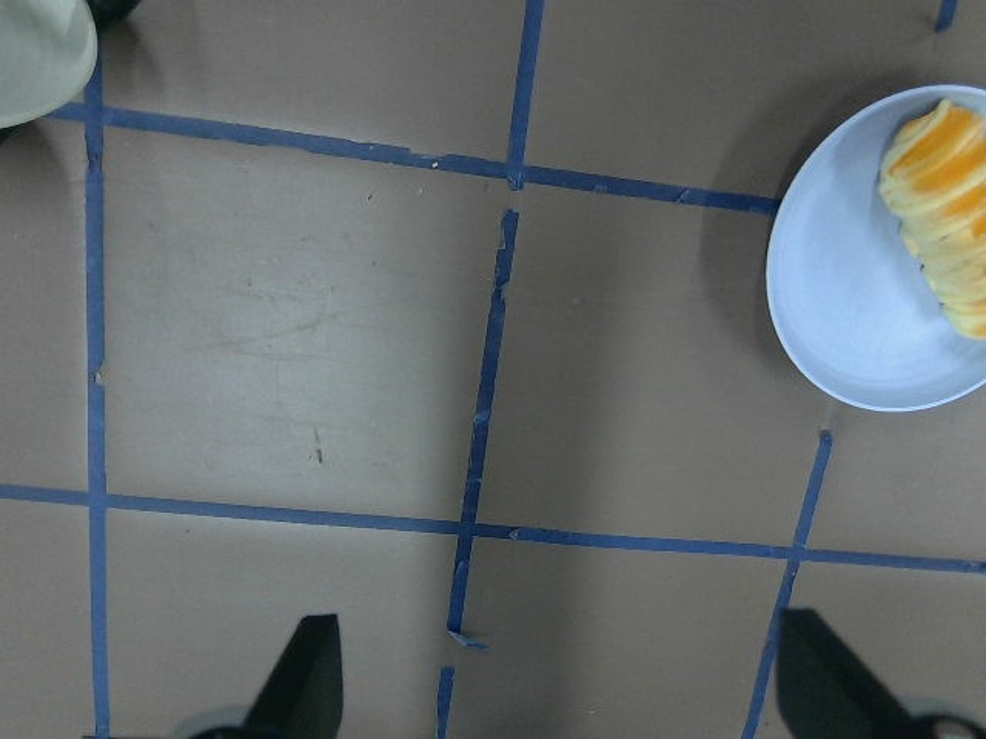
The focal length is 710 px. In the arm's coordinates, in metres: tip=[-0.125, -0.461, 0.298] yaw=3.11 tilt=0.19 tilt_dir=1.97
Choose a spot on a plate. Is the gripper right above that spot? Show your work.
Plate: at (860, 324)
Going straight down, the gripper lands at: (477, 329)
Offset right in the picture ≈ 0.251 m
Offset up in the picture ≈ -0.001 m
Picture right, in the arm's axes = (cos(yaw), sin(yaw)) = (cos(3.11), sin(3.11)) = (-1.000, 0.032)
Picture up, in the arm's axes = (-sin(yaw), cos(yaw)) = (-0.032, -1.000)
Move = offset right × picture right + offset up × picture up = 0.251 × (-1.000, 0.032) + (-0.001) × (-0.032, -1.000) = (-0.251, 0.009) m
Goal = tip + move = (-0.125, -0.461) + (-0.251, 0.009) = (-0.376, -0.452) m
Distance to move = √((-0.251)² + 0.009²) = 0.251 m
Lined up (within 0.02 m)? 0.251 ≥ 0.02, so no
